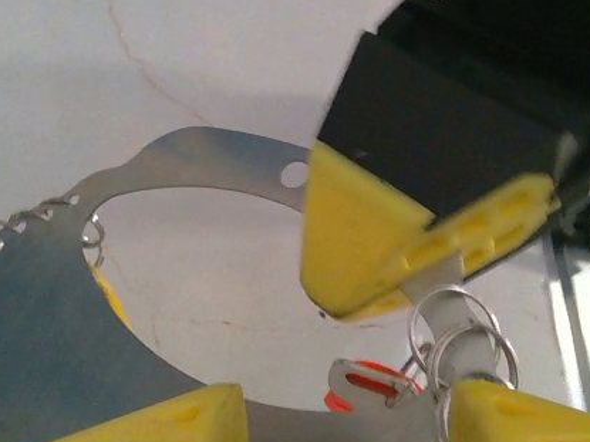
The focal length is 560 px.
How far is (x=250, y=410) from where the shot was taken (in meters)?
0.131

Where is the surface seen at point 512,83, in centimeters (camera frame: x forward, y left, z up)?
(12.7, -5.1, 3.2)

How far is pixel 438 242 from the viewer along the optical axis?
0.129m

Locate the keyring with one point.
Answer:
(501, 343)

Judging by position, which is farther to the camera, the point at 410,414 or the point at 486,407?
the point at 410,414

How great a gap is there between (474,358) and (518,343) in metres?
0.216

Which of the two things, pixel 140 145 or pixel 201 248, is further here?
pixel 140 145

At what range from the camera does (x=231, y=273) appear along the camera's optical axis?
11.86 inches

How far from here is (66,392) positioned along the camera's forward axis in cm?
15.6

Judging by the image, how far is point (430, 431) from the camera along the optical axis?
0.123 metres

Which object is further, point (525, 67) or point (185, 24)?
point (185, 24)

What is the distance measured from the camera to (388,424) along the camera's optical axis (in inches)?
4.93

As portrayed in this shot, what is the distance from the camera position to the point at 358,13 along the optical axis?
0.449m

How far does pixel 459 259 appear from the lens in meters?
0.134

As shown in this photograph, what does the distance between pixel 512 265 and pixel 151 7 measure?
0.303 meters

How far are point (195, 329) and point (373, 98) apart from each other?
0.183 metres

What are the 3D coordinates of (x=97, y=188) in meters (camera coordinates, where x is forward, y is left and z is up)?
(0.180, 0.062, 0.010)

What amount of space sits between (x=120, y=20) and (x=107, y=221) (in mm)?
160
